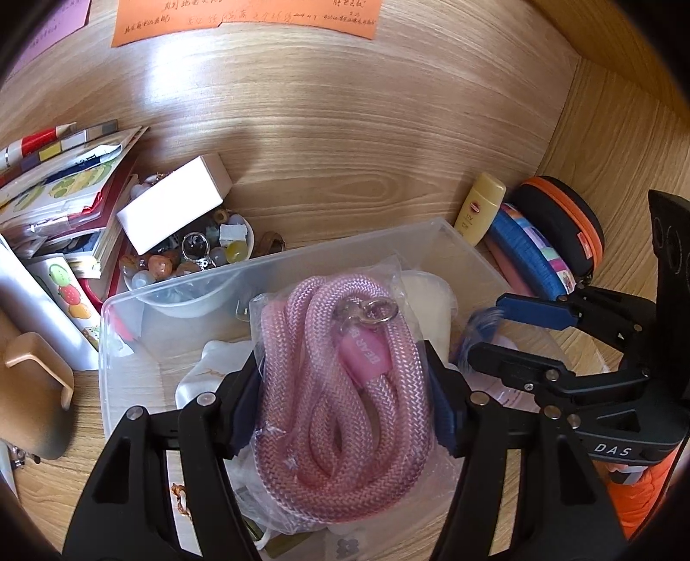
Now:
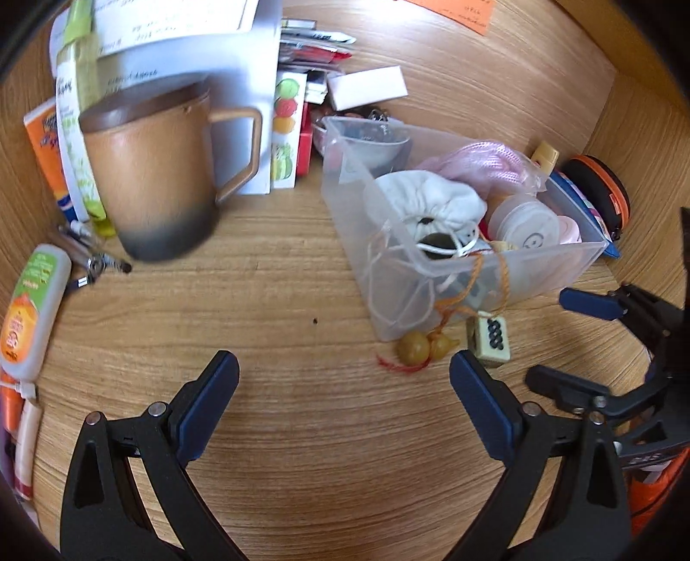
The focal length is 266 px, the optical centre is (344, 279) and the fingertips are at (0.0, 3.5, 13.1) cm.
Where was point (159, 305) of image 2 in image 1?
[67, 499]
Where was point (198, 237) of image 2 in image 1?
[67, 437]
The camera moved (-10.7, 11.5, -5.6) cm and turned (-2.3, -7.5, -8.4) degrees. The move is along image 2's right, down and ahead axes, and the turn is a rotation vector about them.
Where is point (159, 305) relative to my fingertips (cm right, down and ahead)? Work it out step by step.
Same point in image 1: (67, 499)
Lens distortion: too large to triangulate
Depth by eye ≈ 13.7 cm
Right of the camera ≈ -11.6 cm
Down from the camera ≈ 1.6 cm
Offset = (right, down, depth) − fingertips = (-11.6, 1.6, 13.7) − (0.0, 3.5, 13.1) = (-11.6, -1.9, 0.6) cm
If I closed now, would that point be between the fingertips? no
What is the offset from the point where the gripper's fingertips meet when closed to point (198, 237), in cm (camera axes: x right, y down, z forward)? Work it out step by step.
Same point in image 1: (67, 437)
Lens distortion: too large to triangulate
Depth by eye ≈ 16.4 cm
Right of the camera ≈ -10.2 cm
Down from the camera ≈ -2.9 cm
Offset = (right, down, depth) − fingertips = (-10.2, -2.9, 16.4) − (0.0, 3.5, 13.1) = (-10.2, -6.4, 3.3) cm
If I closed now, would that point be between the fingertips? no
